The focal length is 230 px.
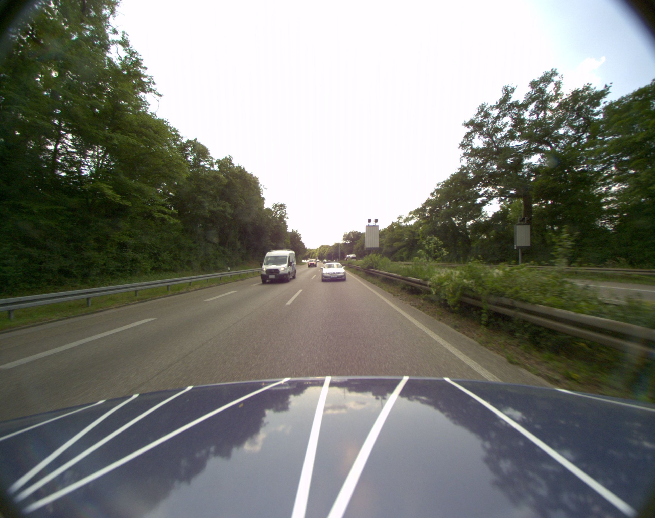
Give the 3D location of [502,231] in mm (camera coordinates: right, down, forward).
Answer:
(20651, -3640, 27384)

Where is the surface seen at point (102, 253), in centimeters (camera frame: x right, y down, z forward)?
(-1196, -46, 1218)

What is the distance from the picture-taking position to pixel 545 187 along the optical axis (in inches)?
737

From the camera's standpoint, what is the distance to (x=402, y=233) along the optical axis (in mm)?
56793

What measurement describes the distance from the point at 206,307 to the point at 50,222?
7.87 metres

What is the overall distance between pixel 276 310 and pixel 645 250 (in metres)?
22.9

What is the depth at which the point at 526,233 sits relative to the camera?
72.4ft

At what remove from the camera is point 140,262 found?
14.6 meters

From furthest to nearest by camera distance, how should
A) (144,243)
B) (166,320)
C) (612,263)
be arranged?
1. (612,263)
2. (144,243)
3. (166,320)

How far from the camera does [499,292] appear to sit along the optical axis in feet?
13.9

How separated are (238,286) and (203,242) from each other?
979 cm

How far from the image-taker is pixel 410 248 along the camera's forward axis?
58362 mm

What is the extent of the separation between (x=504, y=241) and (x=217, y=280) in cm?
3001

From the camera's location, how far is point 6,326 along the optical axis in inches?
239

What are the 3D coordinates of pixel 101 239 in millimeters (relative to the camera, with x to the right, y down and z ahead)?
(-11791, -1124, 11960)

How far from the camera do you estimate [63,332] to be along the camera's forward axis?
613cm

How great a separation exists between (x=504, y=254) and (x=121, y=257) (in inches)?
1368

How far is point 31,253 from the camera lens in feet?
28.6

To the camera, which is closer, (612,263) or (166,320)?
(166,320)

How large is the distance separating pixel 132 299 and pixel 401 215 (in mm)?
63695

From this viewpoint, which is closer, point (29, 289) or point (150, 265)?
point (29, 289)

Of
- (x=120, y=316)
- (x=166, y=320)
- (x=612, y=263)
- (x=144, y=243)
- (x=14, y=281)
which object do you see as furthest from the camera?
(x=612, y=263)
